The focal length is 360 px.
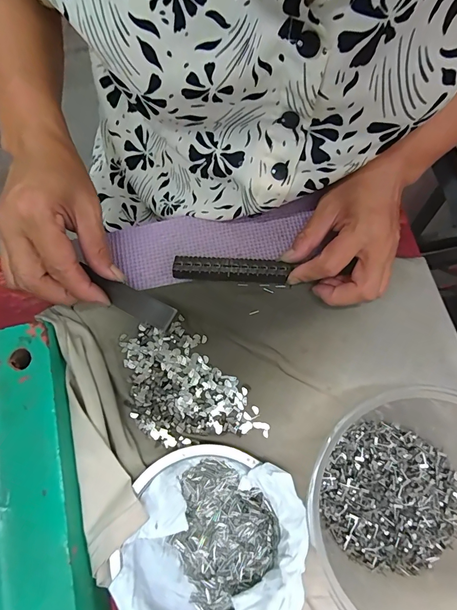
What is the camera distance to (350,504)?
0.253 metres

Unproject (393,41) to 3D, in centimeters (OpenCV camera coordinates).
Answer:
(8.4, -13.4, 19.0)

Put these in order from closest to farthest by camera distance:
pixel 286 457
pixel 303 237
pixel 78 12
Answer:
pixel 78 12, pixel 286 457, pixel 303 237

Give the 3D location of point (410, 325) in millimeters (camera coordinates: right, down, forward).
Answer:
(156, 18, 307)

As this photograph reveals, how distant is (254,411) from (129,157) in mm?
281

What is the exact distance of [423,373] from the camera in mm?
290

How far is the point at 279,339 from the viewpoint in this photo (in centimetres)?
29.6

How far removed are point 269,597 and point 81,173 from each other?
318 mm

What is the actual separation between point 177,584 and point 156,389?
135 millimetres

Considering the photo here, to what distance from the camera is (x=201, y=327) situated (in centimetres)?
29.9

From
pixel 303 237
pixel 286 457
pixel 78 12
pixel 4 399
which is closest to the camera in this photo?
pixel 78 12

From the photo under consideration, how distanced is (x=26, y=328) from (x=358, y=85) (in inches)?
10.28

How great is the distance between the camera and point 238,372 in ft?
0.942

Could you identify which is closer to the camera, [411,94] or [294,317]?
[411,94]

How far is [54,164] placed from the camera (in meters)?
0.255

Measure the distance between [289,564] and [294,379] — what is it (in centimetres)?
12.4

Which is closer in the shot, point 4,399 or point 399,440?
point 4,399

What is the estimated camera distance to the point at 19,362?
0.252m

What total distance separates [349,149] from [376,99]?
1.56 inches

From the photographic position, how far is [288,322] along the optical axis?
301 mm

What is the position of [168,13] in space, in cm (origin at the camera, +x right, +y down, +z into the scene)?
(-3.2, -15.6, 20.0)

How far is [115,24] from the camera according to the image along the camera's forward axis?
0.684ft
